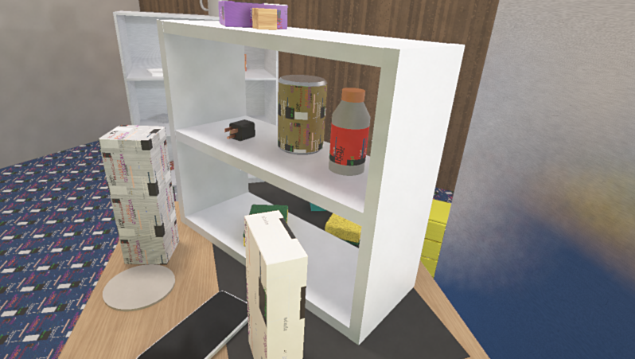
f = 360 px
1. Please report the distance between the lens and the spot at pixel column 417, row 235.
Roughly 52.0 cm.
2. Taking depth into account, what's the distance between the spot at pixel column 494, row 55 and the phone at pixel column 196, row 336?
Close to 77.9 cm.
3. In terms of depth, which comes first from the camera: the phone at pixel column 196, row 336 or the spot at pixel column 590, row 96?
It looks like the phone at pixel column 196, row 336 is nearer.
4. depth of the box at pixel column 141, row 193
Close to 54.9 cm.
